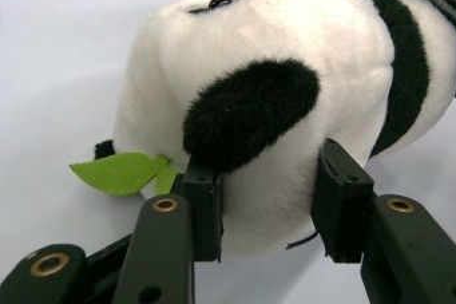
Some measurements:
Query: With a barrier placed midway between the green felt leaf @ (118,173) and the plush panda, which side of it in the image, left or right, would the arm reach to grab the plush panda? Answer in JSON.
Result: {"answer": "right"}
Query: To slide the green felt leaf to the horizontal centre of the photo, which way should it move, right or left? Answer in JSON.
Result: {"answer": "right"}
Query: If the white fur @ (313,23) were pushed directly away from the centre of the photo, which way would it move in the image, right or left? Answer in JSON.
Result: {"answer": "right"}
